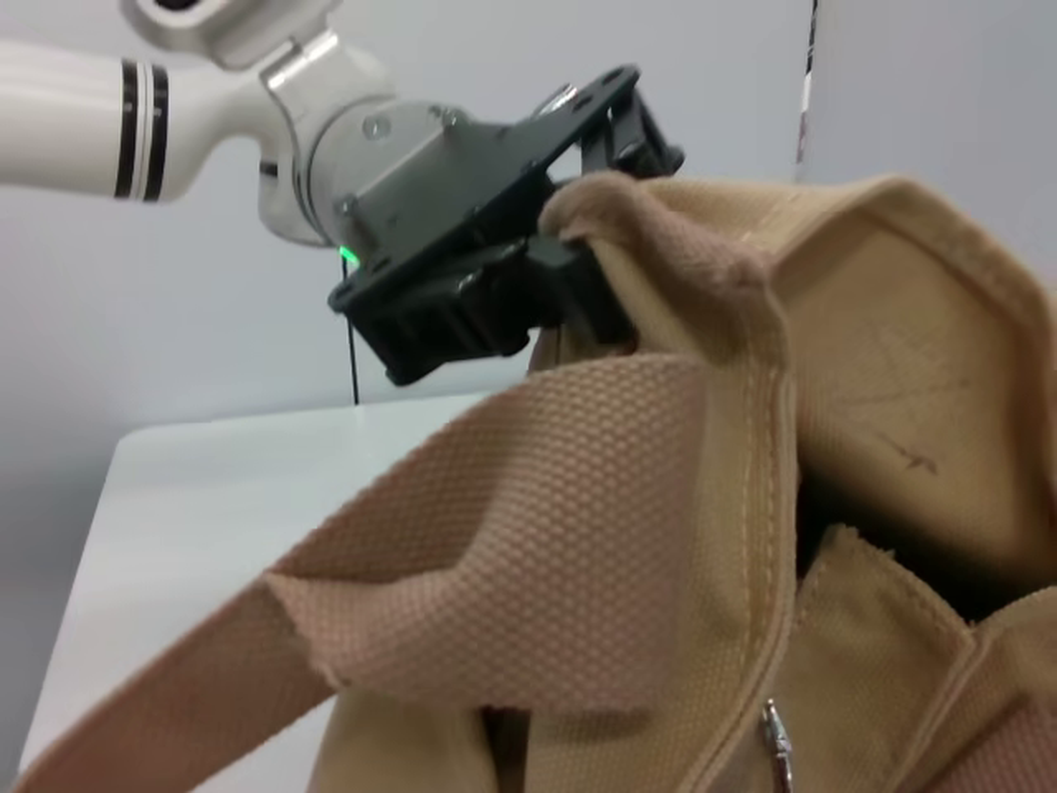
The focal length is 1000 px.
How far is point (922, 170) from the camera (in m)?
0.767
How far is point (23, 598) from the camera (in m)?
0.850
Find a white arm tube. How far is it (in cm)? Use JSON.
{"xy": [90, 124], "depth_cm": 41.2}
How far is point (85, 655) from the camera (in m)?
0.557
